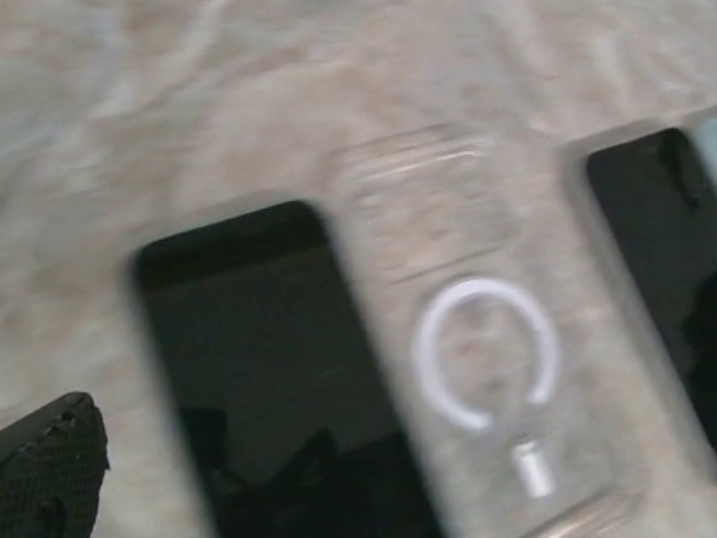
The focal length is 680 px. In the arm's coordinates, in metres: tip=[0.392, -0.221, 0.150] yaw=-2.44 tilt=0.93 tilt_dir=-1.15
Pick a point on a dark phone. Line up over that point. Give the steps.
Dark phone: at (283, 408)
Where the gripper would land: (277, 458)
Gap right in the picture ≈ 0.000 m
Gap up in the picture ≈ 0.016 m
Picture right, in the arm's axes = (cos(yaw), sin(yaw)) = (cos(-2.44), sin(-2.44)) = (-0.764, -0.645)
Picture up, in the arm's axes = (-sin(yaw), cos(yaw)) = (0.645, -0.764)
Move = gap right · picture right + gap up · picture up = 0.000 · (-0.764, -0.645) + 0.016 · (0.645, -0.764) = (0.010, -0.012) m
Goal = tip + move = (0.392, -0.221) + (0.010, -0.012) = (0.402, -0.233) m
Length of the move = √(0.010² + (-0.012)²) = 0.016 m
Lined up to begin with (within 0.02 m)? 0.016 < 0.02, so yes
